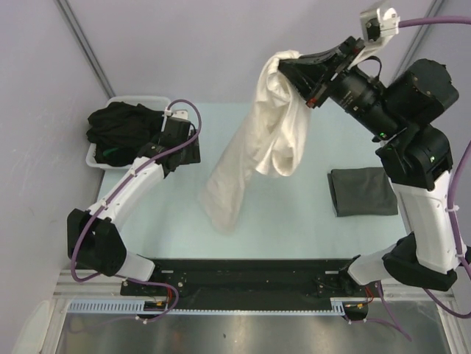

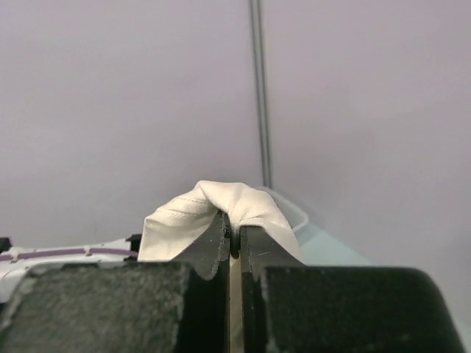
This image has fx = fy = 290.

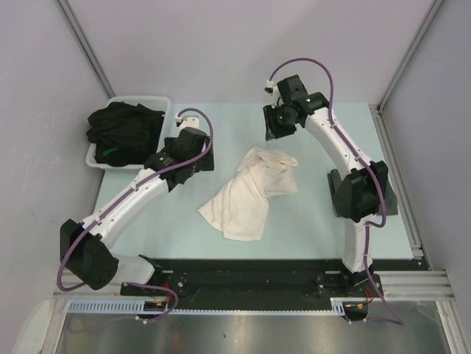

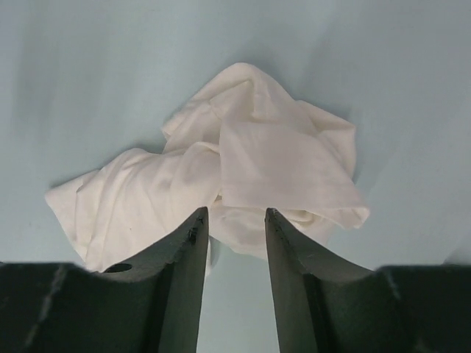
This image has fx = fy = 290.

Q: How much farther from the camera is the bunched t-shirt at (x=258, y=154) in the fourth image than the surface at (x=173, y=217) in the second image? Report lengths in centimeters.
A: 9.5
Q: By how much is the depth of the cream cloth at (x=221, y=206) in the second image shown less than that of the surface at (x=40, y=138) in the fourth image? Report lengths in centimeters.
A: 24.6
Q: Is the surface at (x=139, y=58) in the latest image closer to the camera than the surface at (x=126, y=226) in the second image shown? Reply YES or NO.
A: YES
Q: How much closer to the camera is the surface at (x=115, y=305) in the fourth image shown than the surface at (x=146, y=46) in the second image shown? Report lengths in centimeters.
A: 66.1
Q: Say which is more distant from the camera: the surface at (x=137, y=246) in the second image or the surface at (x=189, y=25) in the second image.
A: surface at (x=189, y=25) in the second image
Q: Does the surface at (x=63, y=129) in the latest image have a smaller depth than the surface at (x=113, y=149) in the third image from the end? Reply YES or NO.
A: YES
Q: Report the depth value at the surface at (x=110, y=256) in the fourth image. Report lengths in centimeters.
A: 37.1
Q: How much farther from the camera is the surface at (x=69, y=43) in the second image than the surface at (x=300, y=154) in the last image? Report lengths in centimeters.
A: 37.7
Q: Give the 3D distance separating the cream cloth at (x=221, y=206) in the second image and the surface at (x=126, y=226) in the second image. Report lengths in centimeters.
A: 81.7
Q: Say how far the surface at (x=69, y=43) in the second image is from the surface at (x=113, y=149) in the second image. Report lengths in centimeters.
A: 26.2
